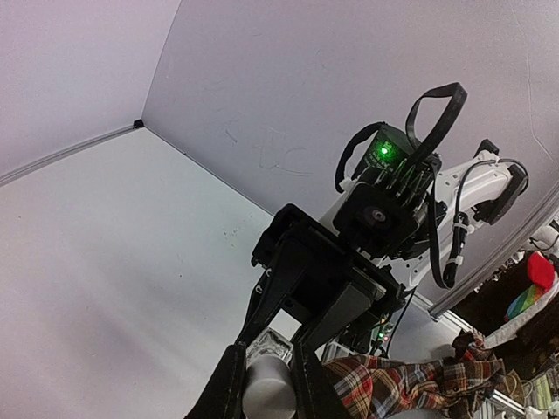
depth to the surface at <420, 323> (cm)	70.1
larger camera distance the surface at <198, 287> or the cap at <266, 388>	surface at <198, 287>
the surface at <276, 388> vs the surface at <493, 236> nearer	surface at <276, 388>
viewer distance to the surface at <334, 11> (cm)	54.4
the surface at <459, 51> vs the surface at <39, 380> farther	surface at <459, 51>
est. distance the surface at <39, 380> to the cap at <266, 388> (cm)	40.7
